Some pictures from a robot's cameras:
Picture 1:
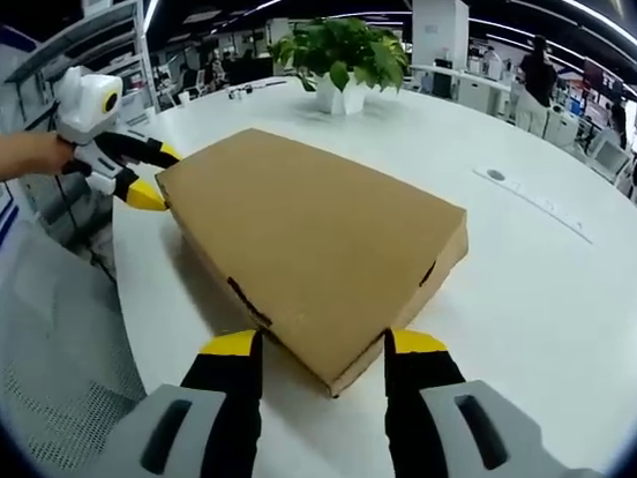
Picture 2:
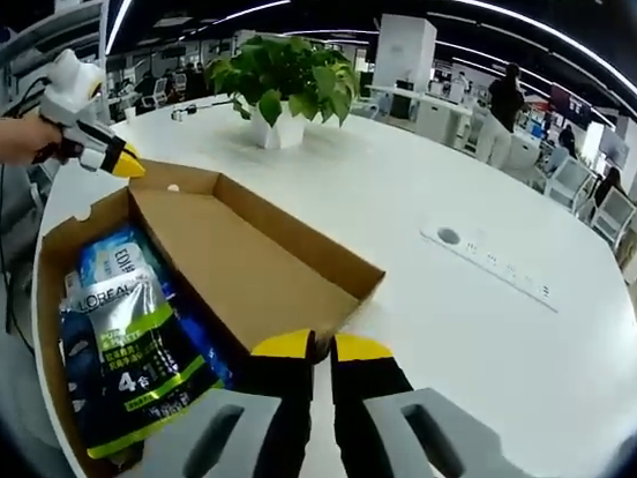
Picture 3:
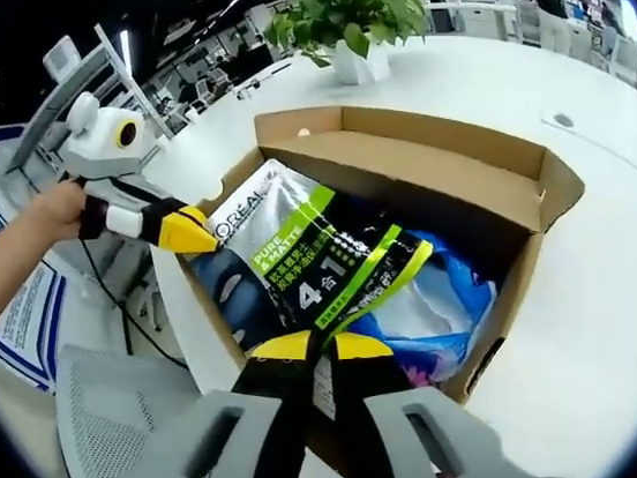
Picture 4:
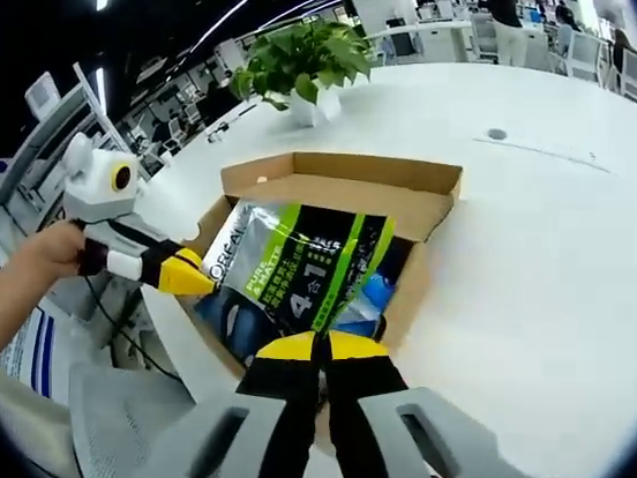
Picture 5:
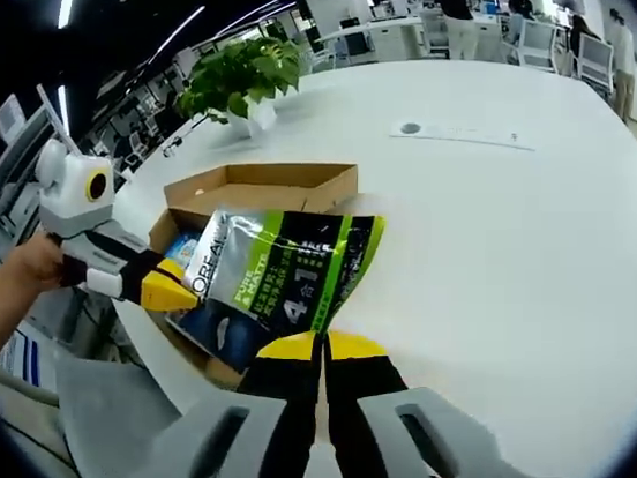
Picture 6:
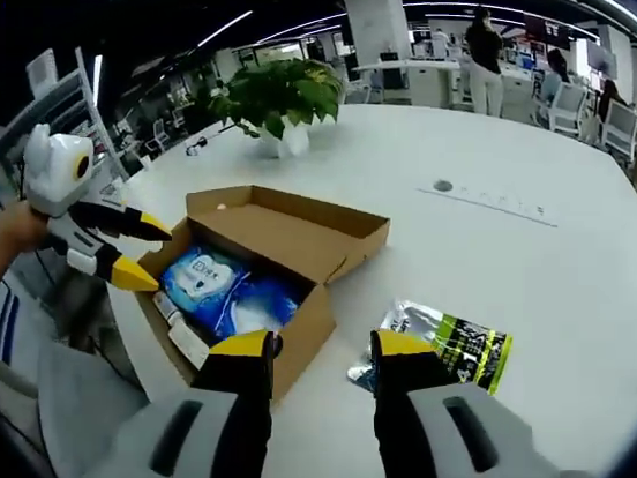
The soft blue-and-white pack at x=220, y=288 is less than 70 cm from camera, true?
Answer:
yes
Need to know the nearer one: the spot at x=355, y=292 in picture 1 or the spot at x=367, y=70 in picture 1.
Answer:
spot at x=355, y=292 in picture 1
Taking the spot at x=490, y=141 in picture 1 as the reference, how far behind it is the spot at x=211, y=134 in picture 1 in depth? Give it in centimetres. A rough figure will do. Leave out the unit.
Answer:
11
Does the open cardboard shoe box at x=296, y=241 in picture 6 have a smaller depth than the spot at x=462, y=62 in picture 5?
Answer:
yes
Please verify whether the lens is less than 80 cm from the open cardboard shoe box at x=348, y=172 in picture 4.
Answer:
yes
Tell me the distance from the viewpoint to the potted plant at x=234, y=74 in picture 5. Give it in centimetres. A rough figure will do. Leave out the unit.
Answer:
48
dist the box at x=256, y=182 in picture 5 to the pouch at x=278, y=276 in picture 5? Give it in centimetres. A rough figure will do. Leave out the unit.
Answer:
33
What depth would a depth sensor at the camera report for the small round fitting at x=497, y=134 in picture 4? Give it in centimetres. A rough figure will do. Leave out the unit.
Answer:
32
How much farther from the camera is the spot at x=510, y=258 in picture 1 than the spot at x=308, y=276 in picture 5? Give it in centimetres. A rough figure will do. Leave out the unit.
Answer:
8
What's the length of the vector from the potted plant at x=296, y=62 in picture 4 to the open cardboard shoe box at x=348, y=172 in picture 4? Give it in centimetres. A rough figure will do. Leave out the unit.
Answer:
33
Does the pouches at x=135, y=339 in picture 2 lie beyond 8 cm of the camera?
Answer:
yes
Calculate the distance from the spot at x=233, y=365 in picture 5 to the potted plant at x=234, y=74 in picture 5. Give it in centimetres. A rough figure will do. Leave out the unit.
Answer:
62
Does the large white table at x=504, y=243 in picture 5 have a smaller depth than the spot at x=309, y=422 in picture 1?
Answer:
no
